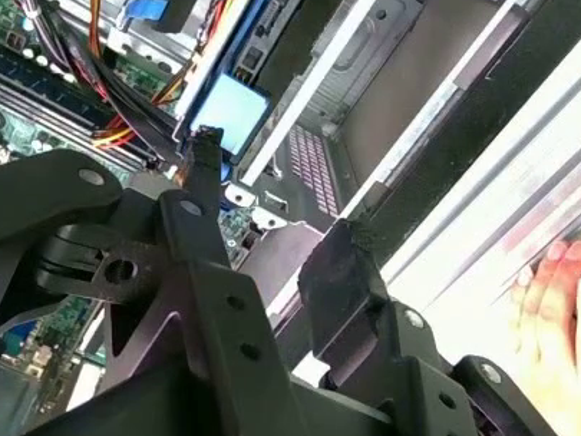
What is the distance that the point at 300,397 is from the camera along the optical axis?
8.5cm

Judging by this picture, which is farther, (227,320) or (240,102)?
(240,102)

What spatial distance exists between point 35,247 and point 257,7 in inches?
5.99

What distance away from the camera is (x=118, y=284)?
103 mm

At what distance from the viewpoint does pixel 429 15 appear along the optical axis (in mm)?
327

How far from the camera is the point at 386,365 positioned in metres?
0.106

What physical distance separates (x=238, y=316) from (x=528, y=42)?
0.530 ft

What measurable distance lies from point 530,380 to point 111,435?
46.1 cm

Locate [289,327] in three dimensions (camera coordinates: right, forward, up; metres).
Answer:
(-0.001, 0.254, -0.049)

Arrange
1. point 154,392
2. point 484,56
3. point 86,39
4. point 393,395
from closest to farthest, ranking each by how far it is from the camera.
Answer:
point 154,392, point 393,395, point 484,56, point 86,39

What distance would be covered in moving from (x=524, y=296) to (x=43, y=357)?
37.6 cm

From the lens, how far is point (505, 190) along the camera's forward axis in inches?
16.60

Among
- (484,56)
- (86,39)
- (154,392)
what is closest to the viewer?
(154,392)

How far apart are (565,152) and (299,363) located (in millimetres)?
261

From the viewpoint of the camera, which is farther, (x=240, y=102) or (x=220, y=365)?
(x=240, y=102)

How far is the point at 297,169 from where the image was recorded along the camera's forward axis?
0.299 metres

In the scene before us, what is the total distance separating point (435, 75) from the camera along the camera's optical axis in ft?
0.912

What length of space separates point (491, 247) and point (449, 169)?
0.805 feet

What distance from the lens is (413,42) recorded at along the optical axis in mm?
333

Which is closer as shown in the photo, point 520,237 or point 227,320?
point 227,320

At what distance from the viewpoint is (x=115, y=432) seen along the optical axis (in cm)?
6.4

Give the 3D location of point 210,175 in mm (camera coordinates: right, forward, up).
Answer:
(-19, 134, 10)

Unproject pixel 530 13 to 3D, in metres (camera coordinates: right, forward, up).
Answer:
(0.078, 0.199, 0.067)
